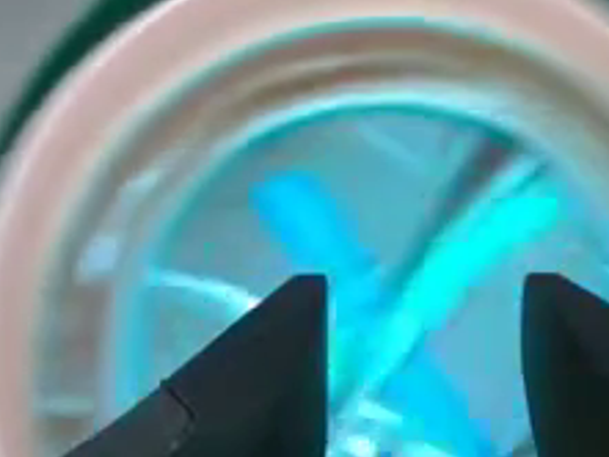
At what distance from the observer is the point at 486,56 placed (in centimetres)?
22.7

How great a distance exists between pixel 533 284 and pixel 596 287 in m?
0.11

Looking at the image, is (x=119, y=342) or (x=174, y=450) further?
(x=119, y=342)

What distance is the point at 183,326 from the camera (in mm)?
219

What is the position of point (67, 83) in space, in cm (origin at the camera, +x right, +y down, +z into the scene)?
(-6.2, -3.8, 23.5)

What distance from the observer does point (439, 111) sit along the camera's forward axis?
0.23 meters

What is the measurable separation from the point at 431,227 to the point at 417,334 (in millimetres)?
27

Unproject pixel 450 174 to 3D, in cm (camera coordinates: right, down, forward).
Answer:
(3.7, -1.4, 22.4)

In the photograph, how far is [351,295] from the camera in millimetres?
217

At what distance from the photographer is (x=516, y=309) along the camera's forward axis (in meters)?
0.21

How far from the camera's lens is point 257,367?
0.261 ft

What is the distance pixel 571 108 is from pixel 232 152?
8.7 cm

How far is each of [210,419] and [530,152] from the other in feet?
0.55

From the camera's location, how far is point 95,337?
21.4 centimetres

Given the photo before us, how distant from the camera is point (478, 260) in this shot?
0.707 feet

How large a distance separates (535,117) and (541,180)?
17mm

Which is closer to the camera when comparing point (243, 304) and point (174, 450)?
point (174, 450)

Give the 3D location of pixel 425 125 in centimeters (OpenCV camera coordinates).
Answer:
(3.2, -2.7, 22.9)

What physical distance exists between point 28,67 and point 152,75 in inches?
52.46

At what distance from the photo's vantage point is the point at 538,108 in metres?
0.22
